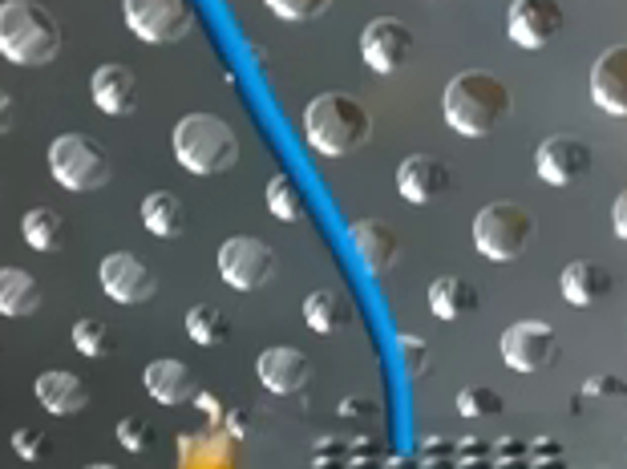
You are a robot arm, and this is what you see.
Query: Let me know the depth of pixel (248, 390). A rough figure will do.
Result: Maybe 200mm.
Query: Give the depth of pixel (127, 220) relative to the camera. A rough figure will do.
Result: That's 188mm.
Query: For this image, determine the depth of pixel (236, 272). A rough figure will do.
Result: Roughly 191mm from the viewpoint.
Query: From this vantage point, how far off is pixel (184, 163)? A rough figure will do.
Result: Looks like 181mm.
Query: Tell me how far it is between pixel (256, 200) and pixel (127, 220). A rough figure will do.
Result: About 21mm apart.
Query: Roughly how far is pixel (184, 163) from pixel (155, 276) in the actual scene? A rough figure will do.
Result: That's roughly 21mm.
